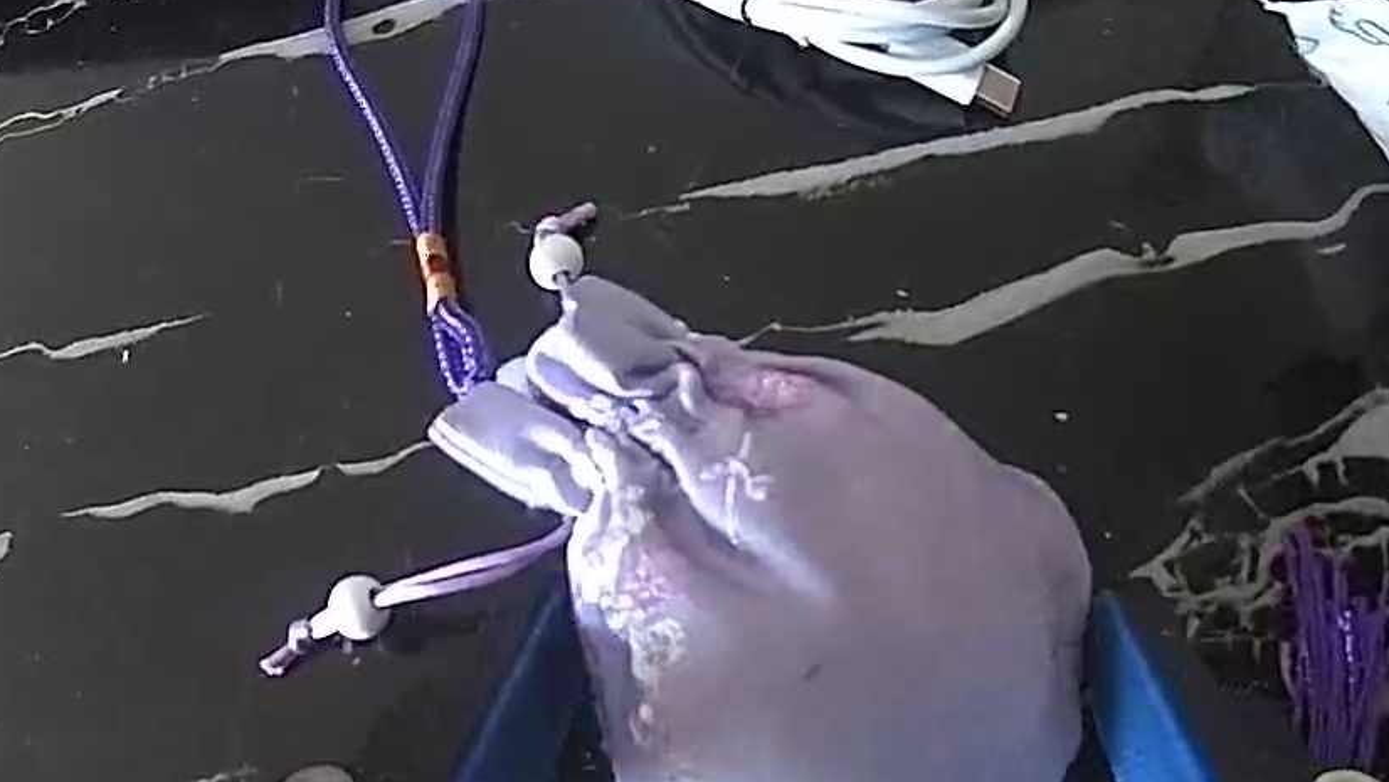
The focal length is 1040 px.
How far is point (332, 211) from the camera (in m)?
0.15
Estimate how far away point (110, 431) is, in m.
0.13
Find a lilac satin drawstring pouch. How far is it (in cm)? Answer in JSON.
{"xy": [828, 609], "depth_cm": 9.5}
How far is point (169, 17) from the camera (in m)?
0.17
